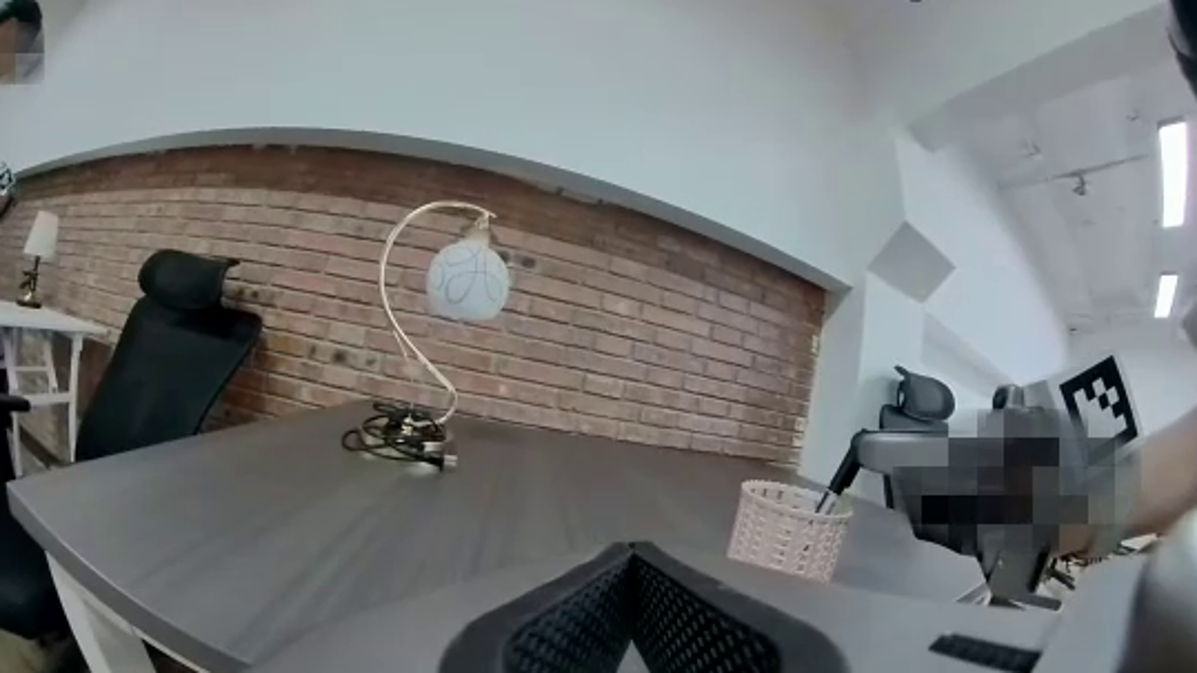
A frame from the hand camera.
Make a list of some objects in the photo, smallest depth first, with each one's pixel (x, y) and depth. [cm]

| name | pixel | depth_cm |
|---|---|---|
| pink woven basket | [780, 527] | 20.6 |
| black cable bundle | [405, 432] | 45.2 |
| white globe lamp | [467, 280] | 46.0 |
| white table lamp | [467, 280] | 46.0 |
| black office chair | [922, 403] | 93.5 |

